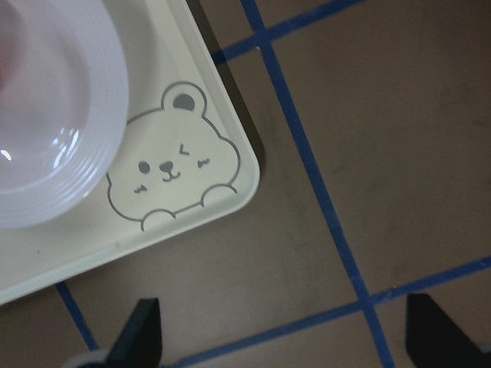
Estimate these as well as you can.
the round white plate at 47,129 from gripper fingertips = 0.26 m
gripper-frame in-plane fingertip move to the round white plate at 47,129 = left by 0.18 m, up by 0.06 m
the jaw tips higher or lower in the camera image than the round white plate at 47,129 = lower
